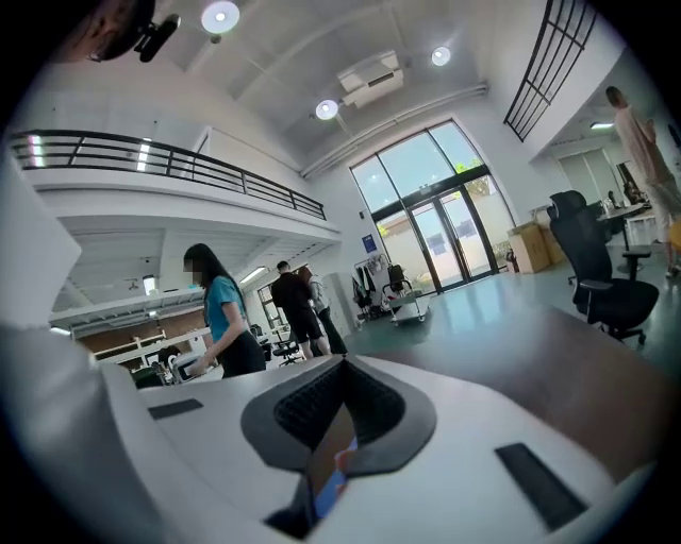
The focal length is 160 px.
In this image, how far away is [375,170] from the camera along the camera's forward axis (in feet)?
13.663

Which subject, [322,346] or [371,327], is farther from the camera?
[371,327]

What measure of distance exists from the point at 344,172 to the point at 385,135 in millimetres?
1626

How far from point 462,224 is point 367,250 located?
2.587m

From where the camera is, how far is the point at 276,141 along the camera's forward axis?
3.452 metres

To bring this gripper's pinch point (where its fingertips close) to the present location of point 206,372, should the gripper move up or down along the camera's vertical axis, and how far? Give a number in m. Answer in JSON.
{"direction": "down", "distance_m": 0.874}

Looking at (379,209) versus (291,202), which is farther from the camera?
(379,209)

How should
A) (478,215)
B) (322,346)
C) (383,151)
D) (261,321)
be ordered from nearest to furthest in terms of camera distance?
1. (322,346)
2. (478,215)
3. (383,151)
4. (261,321)

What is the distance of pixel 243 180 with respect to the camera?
226.6cm

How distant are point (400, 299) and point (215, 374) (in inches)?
109.25

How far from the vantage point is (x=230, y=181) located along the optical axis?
213.0cm

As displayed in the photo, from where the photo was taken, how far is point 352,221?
4.371 meters

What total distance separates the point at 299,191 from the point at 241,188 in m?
2.067

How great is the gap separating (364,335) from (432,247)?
2.816 m

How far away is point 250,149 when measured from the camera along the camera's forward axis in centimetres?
287.3

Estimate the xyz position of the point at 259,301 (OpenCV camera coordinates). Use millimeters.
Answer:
(-3557, 1022, 6156)

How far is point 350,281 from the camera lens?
14.889 feet

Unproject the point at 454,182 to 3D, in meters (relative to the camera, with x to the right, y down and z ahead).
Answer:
(2.830, -2.443, 3.329)

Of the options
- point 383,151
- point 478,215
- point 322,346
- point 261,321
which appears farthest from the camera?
point 261,321

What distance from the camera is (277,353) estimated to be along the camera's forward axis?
324.8 cm

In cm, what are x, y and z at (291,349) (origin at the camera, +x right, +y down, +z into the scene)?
(-121.3, 162.8, 333.3)

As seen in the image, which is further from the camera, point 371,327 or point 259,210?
point 371,327

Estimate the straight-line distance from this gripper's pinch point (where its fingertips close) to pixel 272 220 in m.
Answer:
2.832

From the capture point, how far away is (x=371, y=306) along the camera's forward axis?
4.158 m

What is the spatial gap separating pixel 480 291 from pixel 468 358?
3326 millimetres

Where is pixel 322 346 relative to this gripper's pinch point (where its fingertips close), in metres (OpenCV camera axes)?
(-0.315, 0.968, 2.105)

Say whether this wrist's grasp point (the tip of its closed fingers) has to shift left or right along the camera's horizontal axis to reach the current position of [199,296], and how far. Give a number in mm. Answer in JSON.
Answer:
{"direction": "left", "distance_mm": 1849}
